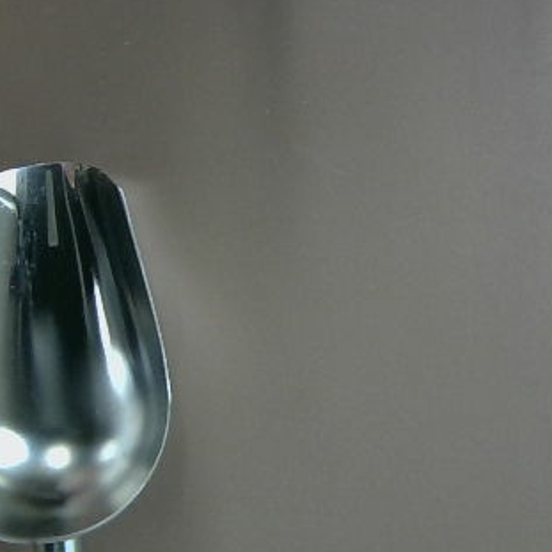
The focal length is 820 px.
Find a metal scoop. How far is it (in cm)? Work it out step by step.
Location: (43, 405)
Edges: (26, 542), (73, 165)
Apparent size = sqrt((73 - 26)^2 + (542 - 165)^2) = 380 px
Actual size: about 15.3 cm
Distance = focal length * actual size / apparent size = 820 * 15.3 / 380 = 33.0 cm
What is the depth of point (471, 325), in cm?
37.3
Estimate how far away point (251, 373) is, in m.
0.369
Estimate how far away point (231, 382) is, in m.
0.368
